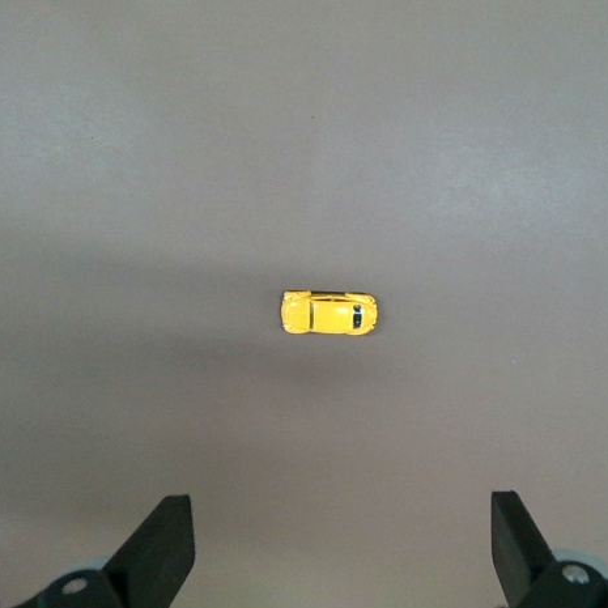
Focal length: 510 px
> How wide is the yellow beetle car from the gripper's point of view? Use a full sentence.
The width across the yellow beetle car works out to 4cm.
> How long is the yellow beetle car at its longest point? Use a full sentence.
The longest measurement of the yellow beetle car is around 10cm.
